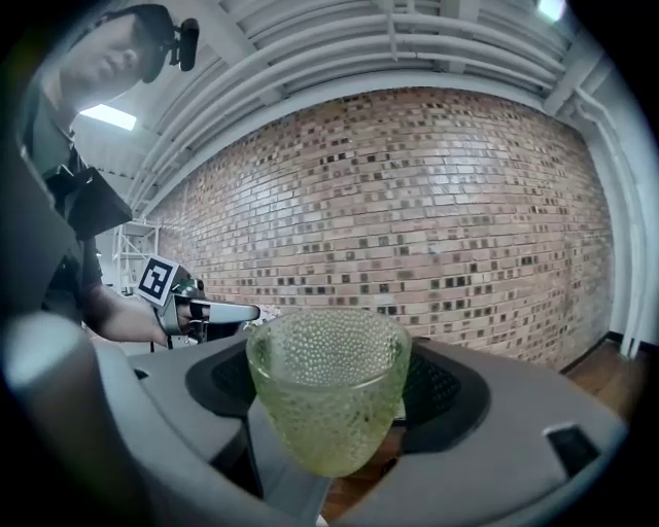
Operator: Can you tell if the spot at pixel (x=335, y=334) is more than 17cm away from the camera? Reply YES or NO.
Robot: NO
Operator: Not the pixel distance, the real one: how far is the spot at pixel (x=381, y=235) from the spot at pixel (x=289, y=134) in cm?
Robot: 101
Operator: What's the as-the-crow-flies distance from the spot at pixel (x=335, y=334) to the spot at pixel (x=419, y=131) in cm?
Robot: 117
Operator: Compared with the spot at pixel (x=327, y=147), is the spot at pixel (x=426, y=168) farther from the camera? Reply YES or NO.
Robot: NO
